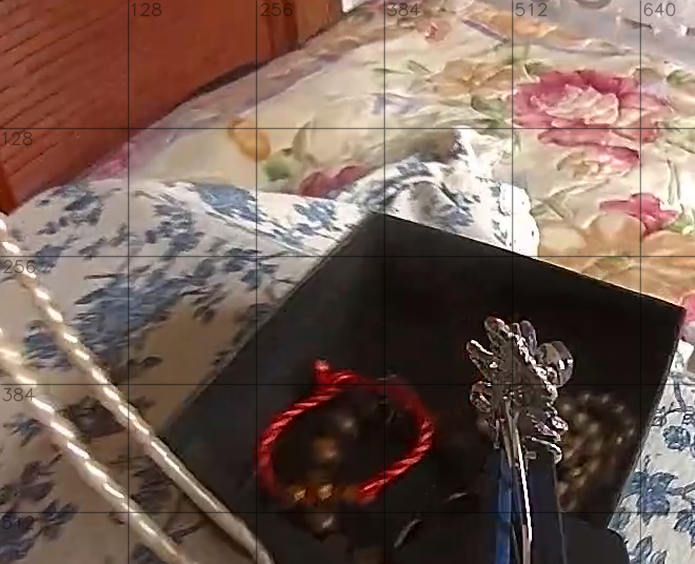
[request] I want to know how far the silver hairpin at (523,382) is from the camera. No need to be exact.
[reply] 12 centimeters
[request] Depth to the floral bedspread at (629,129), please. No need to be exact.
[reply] 93 centimeters
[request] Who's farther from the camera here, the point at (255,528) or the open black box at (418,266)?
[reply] the open black box at (418,266)
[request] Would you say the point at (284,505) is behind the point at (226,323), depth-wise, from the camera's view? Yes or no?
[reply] no
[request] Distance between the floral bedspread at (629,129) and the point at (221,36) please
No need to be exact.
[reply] 77 centimeters
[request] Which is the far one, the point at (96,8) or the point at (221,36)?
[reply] the point at (221,36)
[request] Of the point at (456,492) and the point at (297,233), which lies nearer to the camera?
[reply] the point at (456,492)
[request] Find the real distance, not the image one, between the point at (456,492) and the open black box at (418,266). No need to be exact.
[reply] 9 centimeters
